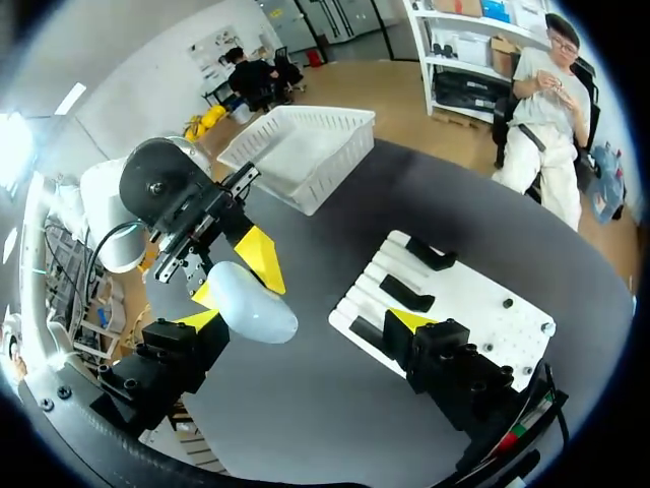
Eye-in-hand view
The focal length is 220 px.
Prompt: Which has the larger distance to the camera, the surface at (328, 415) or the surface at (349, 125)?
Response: the surface at (349, 125)

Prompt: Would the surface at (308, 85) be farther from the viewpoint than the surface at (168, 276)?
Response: yes

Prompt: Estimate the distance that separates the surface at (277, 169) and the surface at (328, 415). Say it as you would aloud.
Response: fifty centimetres

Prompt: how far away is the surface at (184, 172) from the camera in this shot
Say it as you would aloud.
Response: fifteen centimetres

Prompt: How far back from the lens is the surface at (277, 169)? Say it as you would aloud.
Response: forty-nine centimetres

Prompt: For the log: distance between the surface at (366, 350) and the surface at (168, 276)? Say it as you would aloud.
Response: twenty-three centimetres

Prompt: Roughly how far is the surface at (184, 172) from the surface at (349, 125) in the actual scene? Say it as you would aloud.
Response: thirty-eight centimetres

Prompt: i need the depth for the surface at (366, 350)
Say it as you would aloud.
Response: twenty-three centimetres

